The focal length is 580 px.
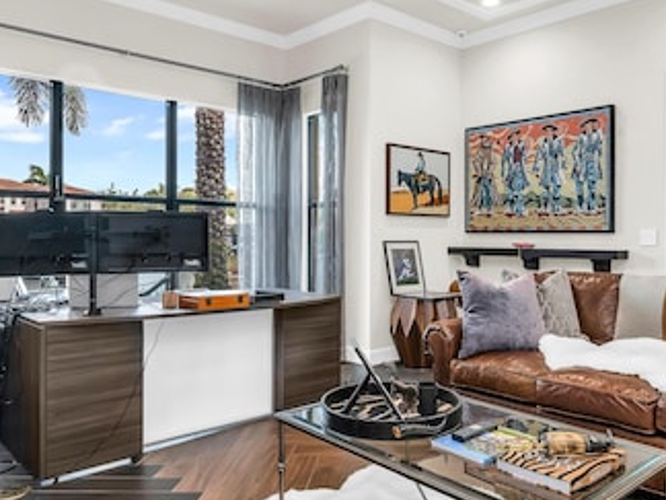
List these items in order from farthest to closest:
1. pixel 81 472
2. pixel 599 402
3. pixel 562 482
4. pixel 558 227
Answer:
pixel 558 227 > pixel 81 472 > pixel 599 402 > pixel 562 482

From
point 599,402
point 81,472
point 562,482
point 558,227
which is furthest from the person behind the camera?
point 558,227

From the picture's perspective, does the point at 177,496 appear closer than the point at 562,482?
No

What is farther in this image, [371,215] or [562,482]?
[371,215]

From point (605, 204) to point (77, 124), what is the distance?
13.4 ft

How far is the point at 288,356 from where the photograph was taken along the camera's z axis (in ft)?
11.9

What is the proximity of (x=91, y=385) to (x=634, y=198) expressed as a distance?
3660mm

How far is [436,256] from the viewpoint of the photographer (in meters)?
5.28

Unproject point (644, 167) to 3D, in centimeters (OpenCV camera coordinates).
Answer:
(227, -60, 399)

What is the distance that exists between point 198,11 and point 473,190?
9.32ft

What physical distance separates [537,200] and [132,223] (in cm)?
311

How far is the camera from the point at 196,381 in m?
3.33

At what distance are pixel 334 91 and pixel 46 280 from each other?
2.61 metres

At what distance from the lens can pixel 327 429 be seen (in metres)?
1.98

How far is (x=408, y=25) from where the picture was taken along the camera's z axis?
4992 millimetres

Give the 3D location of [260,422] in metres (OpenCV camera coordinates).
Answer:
(-0.40, 1.01, 3.54)

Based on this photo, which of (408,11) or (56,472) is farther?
(408,11)

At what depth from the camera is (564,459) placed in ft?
5.10

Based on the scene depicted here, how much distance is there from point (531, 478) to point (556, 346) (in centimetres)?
168

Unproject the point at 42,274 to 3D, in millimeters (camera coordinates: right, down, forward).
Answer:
(-1405, 116, 3092)

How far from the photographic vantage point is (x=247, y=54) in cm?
551

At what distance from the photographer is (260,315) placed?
11.6 feet

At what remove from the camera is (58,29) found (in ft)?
14.8
